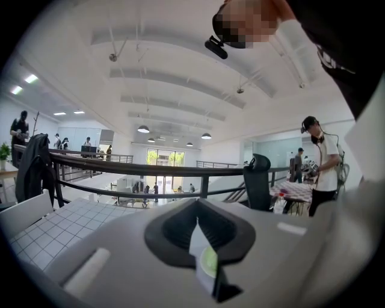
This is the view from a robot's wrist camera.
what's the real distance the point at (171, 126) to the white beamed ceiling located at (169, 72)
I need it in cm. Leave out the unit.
318
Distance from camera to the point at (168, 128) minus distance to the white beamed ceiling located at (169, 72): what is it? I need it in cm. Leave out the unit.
298
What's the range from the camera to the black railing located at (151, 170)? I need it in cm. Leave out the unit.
59
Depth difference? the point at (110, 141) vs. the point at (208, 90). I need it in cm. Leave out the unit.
60
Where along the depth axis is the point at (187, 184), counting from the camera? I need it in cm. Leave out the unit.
479
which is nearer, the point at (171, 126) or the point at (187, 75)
point at (187, 75)
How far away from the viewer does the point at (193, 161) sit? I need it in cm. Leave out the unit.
578
